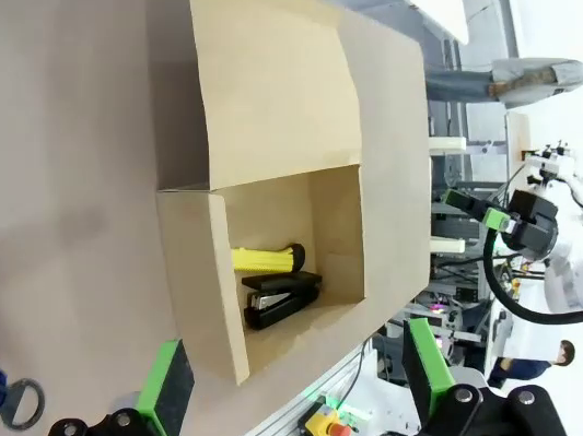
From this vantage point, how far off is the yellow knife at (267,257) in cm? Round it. About 47 centimetres.
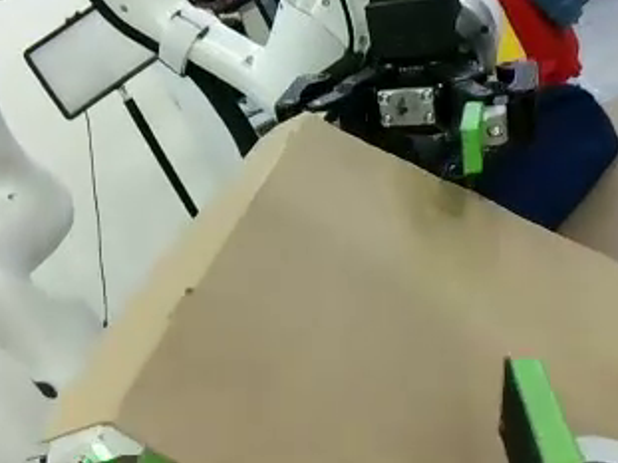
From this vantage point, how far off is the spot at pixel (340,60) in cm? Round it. About 46 centimetres.
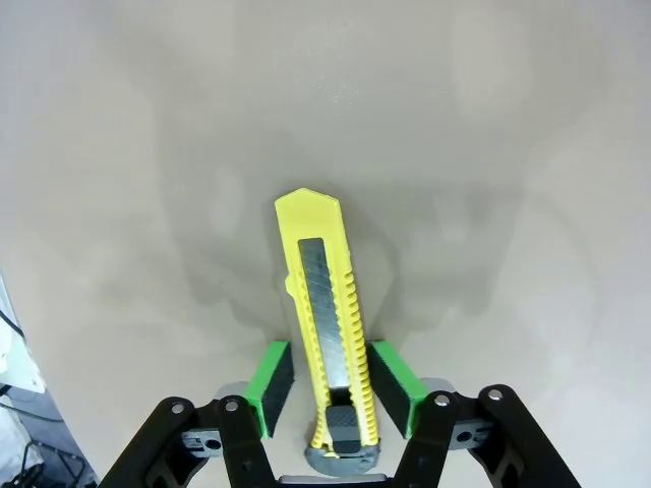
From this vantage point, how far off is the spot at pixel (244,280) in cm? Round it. About 15 centimetres.
